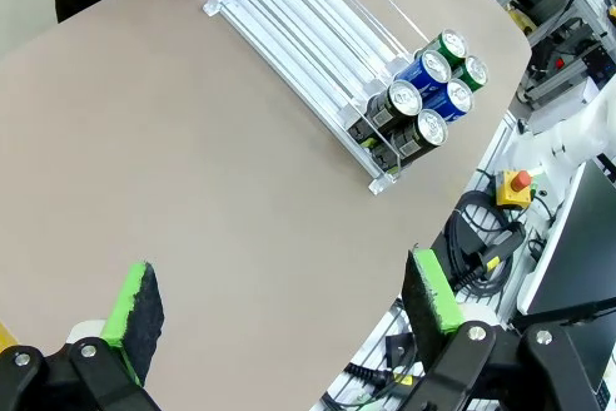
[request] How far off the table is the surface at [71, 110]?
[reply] 0.0 cm
